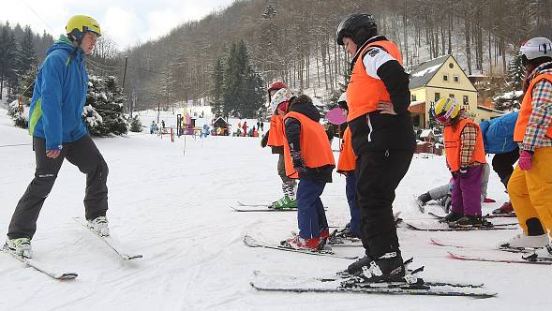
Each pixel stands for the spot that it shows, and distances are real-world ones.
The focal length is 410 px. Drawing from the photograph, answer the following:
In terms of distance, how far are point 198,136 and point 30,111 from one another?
106 feet

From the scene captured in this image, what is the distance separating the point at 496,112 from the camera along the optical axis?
48195 mm

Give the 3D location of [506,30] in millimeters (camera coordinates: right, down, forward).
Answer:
(35099, -19143, 64341)

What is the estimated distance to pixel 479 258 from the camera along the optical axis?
371 centimetres

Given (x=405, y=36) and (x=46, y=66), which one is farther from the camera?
(x=405, y=36)

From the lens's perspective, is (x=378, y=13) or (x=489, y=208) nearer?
(x=489, y=208)

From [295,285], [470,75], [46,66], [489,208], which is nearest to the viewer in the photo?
[295,285]

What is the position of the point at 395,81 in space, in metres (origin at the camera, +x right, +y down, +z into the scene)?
(0.77, -0.49, 2.72)

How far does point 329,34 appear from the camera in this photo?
72038mm

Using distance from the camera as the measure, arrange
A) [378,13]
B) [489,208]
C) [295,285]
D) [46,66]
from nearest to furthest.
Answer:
[295,285] < [46,66] < [489,208] < [378,13]

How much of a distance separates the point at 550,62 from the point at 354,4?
7902cm

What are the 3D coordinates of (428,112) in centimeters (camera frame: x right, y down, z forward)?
(1755, -495, 4846)

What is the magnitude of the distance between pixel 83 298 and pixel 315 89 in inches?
2765

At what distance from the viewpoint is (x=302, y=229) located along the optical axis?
401 centimetres

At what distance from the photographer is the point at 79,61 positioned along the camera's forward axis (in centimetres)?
370

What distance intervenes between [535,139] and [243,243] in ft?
9.03

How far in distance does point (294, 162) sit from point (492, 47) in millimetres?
79276

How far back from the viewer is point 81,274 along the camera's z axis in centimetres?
310

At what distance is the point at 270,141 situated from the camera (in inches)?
239

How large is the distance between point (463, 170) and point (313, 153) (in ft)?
8.12

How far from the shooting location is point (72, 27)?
3.64 metres

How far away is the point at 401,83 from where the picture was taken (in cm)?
271

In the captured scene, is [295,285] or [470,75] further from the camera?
[470,75]
